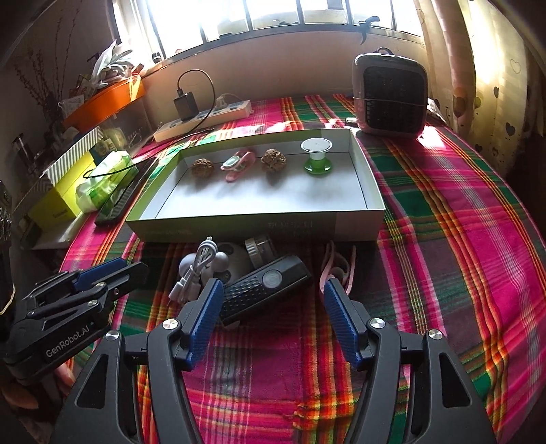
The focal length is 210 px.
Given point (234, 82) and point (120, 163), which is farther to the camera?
point (234, 82)

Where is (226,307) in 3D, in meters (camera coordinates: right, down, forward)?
(-0.028, 0.049, 0.123)

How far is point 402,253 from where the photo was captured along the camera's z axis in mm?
146

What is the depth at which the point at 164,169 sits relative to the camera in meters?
0.242

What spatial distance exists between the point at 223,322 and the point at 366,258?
0.115 meters

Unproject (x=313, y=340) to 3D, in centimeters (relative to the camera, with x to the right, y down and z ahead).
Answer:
(2.7, 7.2, 12.0)

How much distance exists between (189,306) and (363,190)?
18.3 cm

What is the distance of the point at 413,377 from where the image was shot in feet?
0.176

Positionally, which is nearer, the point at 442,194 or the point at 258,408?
the point at 258,408

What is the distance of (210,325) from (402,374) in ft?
0.398

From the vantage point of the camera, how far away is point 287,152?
26.0 cm

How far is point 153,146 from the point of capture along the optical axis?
441 millimetres

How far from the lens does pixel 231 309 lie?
0.122m

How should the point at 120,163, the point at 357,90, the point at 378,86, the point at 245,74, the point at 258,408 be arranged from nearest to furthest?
the point at 258,408 → the point at 378,86 → the point at 357,90 → the point at 120,163 → the point at 245,74

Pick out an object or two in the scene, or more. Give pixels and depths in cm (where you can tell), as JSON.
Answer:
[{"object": "coiled white cable", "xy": [195, 273]}, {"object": "green-based white spool", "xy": [316, 154], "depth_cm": 21.0}, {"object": "pink clip", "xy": [237, 164], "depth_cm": 23.9}, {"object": "black ribbed rectangular torch", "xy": [263, 290], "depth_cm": 12.8}]

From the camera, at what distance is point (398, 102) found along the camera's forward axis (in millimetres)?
214

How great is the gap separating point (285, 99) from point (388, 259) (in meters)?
0.488

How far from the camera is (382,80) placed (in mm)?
202
